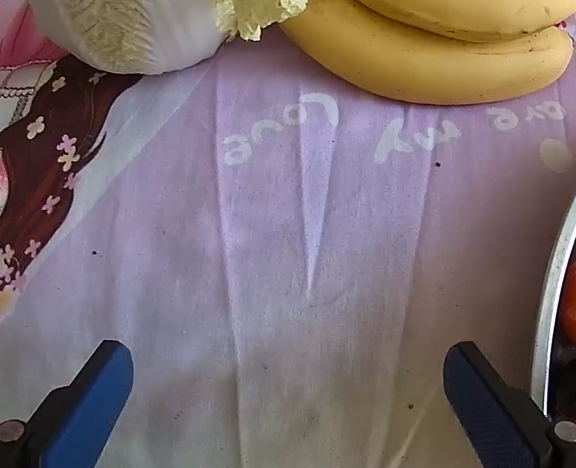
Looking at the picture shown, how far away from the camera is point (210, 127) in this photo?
180 mm

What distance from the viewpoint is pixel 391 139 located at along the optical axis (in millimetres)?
173

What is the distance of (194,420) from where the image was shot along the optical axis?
0.491ft

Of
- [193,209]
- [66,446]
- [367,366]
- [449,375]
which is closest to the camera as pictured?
[66,446]

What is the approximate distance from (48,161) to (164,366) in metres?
0.124

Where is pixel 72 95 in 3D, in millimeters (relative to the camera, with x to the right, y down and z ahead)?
(-118, -77, 195)

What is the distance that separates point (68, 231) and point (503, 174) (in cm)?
20.1

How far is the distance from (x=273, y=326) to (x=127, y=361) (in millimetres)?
62

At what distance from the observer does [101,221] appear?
17.5 centimetres

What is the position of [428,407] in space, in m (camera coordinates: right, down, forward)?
(0.054, 0.067, 0.142)

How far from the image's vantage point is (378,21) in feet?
0.501

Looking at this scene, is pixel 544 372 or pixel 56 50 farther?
pixel 56 50

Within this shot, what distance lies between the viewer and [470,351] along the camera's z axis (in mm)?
103

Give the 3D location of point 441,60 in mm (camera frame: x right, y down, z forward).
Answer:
(66, -75, 158)

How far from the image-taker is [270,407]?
14.9 cm

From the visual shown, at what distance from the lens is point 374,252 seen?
16.0cm

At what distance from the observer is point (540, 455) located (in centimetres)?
6.1

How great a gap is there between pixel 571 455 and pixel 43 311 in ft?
0.664

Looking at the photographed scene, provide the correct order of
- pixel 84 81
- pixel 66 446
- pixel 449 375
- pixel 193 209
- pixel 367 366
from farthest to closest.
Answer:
pixel 84 81 → pixel 193 209 → pixel 367 366 → pixel 449 375 → pixel 66 446

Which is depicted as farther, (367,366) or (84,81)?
(84,81)

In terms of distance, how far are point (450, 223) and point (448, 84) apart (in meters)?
0.062

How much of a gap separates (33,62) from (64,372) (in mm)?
188
